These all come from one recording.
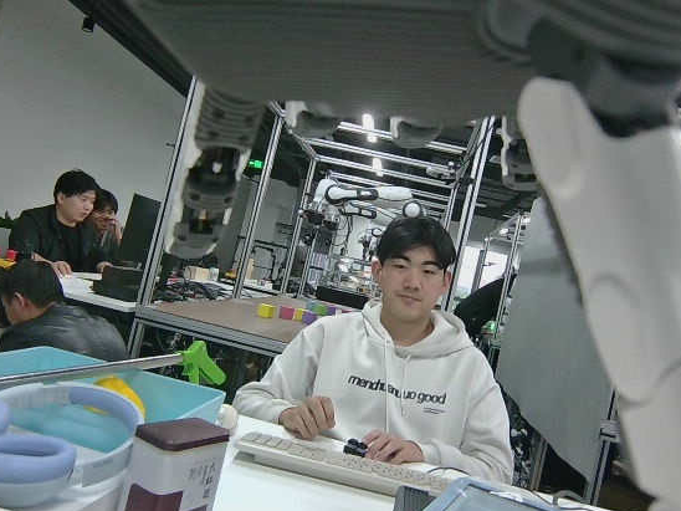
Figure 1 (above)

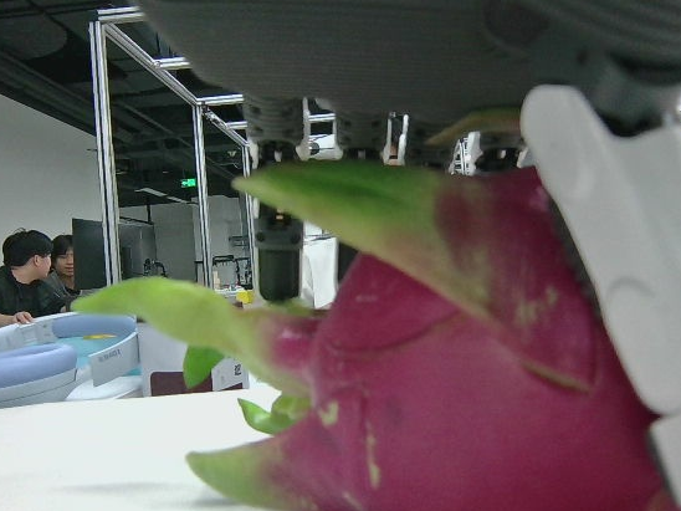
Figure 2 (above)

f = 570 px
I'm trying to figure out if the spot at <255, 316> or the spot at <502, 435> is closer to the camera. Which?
the spot at <502, 435>
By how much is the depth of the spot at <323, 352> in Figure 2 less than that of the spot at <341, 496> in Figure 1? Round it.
76 centimetres
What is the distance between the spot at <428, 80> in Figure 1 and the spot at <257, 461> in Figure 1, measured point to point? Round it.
around 93 centimetres
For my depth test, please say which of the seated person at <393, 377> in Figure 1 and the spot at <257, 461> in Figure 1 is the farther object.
the seated person at <393, 377> in Figure 1
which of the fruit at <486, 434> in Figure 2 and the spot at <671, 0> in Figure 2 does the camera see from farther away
the fruit at <486, 434> in Figure 2
